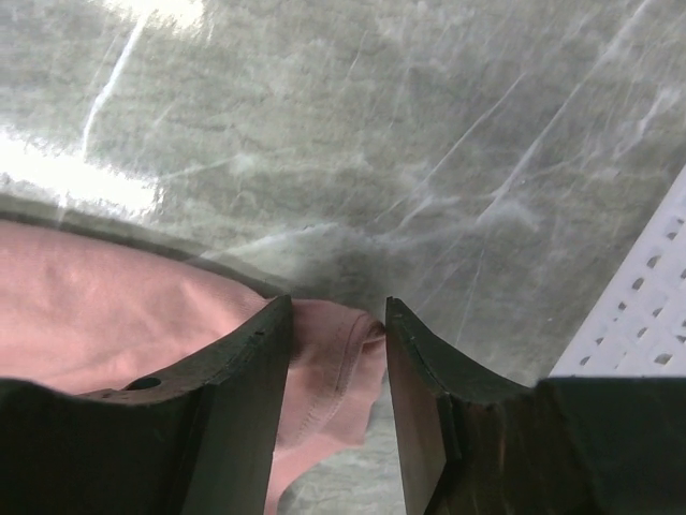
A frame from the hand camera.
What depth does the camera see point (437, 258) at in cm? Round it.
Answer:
15 cm
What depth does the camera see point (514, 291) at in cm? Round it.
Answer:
16 cm
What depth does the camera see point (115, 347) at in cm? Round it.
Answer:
15 cm
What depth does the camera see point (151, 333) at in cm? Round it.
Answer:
15 cm
